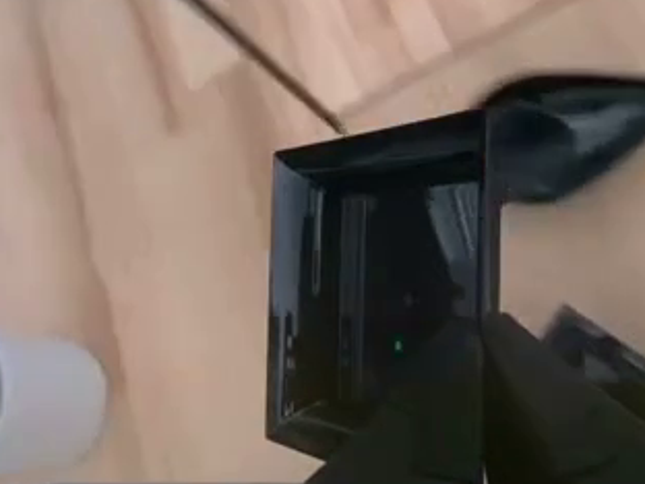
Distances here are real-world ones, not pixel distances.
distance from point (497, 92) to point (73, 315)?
29.9cm.
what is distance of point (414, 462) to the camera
6.1cm.
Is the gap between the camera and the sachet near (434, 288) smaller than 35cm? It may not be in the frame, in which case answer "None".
None
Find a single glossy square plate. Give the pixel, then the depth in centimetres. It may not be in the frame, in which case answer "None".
(377, 300), 14.0cm
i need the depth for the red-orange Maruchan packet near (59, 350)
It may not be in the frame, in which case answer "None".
None
